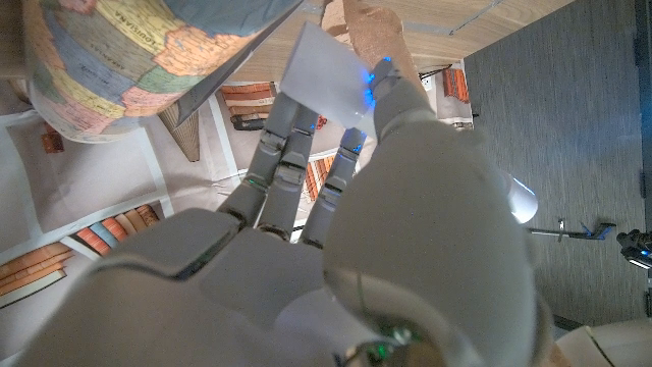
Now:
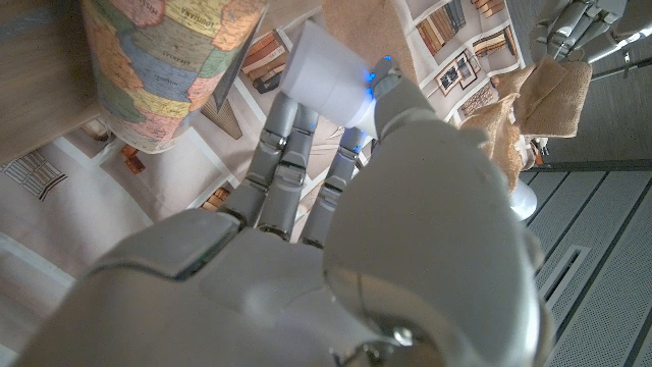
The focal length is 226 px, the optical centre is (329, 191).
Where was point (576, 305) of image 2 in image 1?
out of view
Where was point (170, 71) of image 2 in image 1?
[99, 68]
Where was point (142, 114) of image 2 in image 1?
[61, 96]
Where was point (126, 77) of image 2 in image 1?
[47, 52]
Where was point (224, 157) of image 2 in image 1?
[168, 175]
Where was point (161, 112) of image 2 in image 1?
[85, 103]
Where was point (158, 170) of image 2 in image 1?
[78, 160]
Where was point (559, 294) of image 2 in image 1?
out of view
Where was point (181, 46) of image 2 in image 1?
[114, 48]
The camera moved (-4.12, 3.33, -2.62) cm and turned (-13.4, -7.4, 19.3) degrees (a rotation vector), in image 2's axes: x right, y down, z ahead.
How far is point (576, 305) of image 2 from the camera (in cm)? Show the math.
Match in image 1: out of view, so can't triangulate
Estimated depth: about 109.0 cm
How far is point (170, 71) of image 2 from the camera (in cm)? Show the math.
Match in image 1: (99, 68)
Lens distortion: small, but non-square pixels can throw off triangulation
Estimated depth: about 22.0 cm
